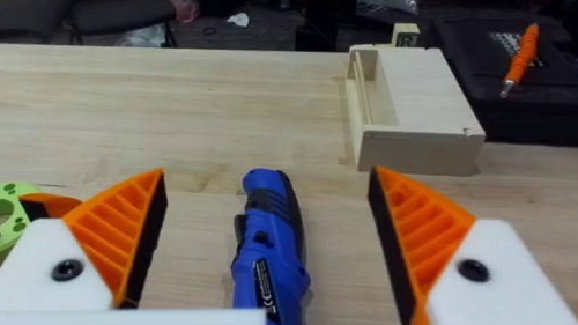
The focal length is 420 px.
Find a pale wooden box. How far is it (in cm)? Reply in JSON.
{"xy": [417, 131], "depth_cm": 39.9}
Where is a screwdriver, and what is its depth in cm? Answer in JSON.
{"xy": [525, 56], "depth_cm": 46.4}
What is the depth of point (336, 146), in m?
0.465
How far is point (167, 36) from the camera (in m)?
2.326
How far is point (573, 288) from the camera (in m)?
0.324
